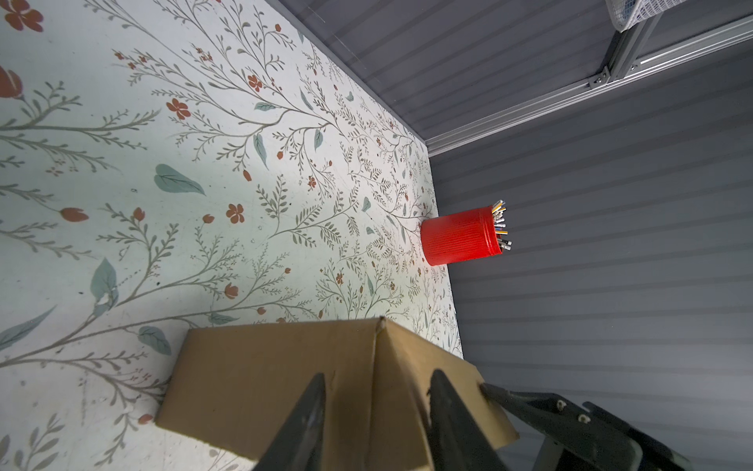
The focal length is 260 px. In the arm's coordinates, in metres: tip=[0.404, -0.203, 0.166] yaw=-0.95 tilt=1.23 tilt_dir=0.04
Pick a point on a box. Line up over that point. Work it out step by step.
Box: pixel (251, 375)
Spot straight below the gripper: (374, 389)
Error right in the picture ≈ 0.000 m
Error up in the picture ≈ 0.003 m
Picture right, in the arm's axes = (cos(yaw), sin(yaw)) = (cos(-0.95), sin(-0.95)) = (0.582, -0.813)
Picture up, in the arm's axes = (-sin(yaw), cos(yaw)) = (0.813, 0.582)
Move = error right × picture right + error up × picture up = 0.000 × (0.582, -0.813) + 0.003 × (0.813, 0.582) = (0.002, 0.002) m
Goal = tip + move = (0.404, -0.203) + (0.002, 0.002) = (0.406, -0.201) m
Length of the move = √(0.002² + 0.002²) = 0.003 m
Lined up already (within 0.02 m)? 0.003 < 0.02, so yes
